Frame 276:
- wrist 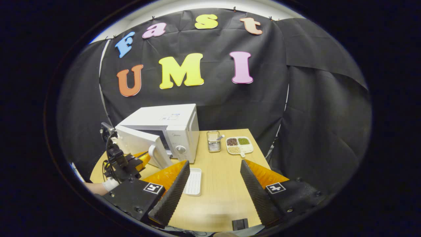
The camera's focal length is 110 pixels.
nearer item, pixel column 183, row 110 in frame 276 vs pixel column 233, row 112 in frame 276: pixel column 183, row 110 in frame 276
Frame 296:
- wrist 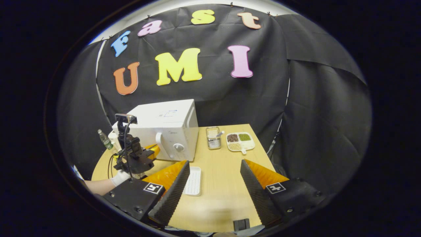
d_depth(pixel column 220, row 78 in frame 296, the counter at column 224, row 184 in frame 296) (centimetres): 35
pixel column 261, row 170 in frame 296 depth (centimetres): 10
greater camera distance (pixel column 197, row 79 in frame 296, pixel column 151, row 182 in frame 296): pixel column 197, row 79 in frame 296
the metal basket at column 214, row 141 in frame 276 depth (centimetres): 55
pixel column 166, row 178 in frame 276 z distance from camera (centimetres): 9
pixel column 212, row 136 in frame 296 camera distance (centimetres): 59
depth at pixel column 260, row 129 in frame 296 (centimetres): 93
